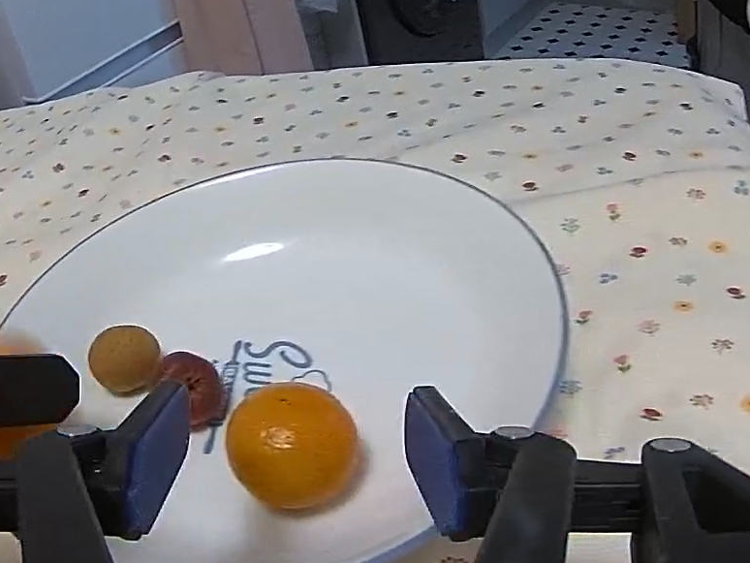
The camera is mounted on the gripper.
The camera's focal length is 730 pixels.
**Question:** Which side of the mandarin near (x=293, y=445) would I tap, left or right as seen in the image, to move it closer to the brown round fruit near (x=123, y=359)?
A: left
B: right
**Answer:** B

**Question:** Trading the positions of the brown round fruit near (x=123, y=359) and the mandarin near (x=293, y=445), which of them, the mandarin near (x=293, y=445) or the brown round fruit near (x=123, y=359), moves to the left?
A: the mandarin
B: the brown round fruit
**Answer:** A

